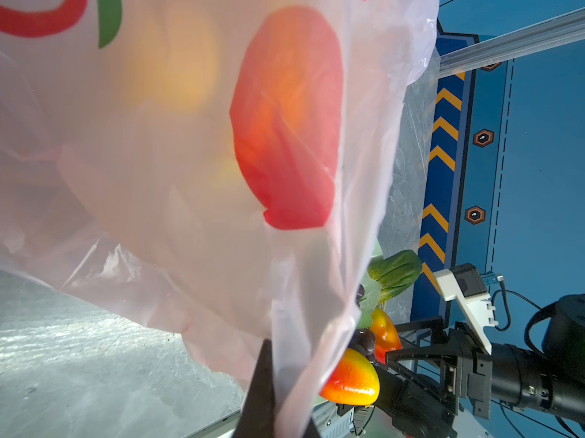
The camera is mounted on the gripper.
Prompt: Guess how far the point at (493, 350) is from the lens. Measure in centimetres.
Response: 31 cm

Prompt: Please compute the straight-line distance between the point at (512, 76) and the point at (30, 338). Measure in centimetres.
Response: 101 cm

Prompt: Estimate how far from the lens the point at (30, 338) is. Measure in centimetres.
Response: 15 cm

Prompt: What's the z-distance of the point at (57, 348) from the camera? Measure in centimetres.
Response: 16 cm

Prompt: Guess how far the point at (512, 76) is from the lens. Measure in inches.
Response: 27 in

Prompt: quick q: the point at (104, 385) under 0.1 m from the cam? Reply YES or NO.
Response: NO

